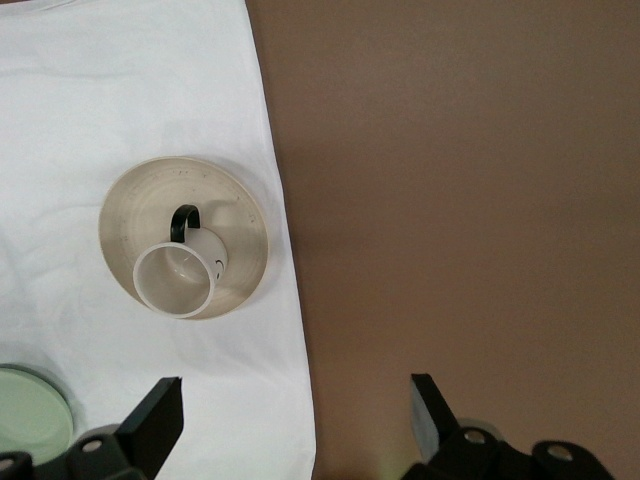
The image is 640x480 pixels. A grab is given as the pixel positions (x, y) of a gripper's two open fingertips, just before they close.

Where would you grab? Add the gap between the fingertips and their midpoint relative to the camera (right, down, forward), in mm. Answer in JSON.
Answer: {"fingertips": [[160, 228], [171, 250]], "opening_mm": 30, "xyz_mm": [-189, -3, 467]}

